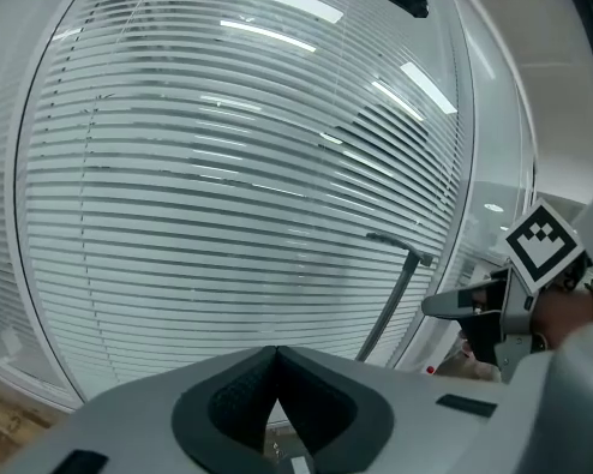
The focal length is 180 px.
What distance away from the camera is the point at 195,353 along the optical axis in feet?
1.01

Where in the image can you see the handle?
(388, 305)

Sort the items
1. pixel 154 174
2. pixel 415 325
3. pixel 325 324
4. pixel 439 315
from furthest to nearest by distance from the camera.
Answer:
1. pixel 415 325
2. pixel 325 324
3. pixel 154 174
4. pixel 439 315

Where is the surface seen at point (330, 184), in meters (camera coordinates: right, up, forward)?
(0.064, 0.098, 0.334)

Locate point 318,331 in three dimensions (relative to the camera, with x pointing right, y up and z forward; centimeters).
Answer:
(5.9, -23.8, 41.9)

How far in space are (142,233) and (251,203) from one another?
189mm

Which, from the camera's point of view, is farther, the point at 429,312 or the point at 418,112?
the point at 418,112

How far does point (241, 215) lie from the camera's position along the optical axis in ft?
0.96

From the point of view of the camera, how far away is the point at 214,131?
247mm

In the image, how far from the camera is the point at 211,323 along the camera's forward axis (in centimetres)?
31.1

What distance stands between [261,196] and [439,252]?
592 millimetres

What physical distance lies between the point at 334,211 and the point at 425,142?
33.3 centimetres

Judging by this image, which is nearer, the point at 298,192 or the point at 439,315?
the point at 439,315

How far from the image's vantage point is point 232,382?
55mm

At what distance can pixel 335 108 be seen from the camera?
11.99 inches

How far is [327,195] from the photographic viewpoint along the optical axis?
1.104 feet

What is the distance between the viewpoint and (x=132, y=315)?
9.66 inches

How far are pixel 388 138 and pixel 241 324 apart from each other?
503 mm
